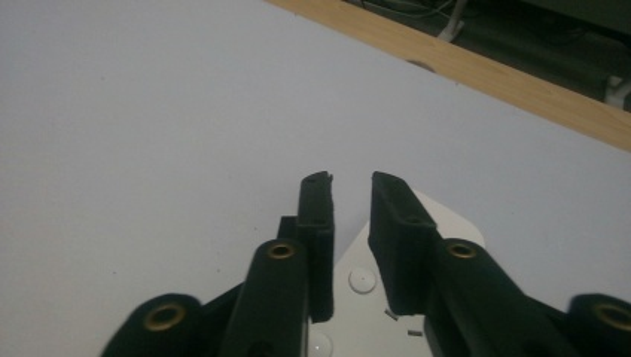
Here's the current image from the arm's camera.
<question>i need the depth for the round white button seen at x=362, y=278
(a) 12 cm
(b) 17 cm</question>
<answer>b</answer>
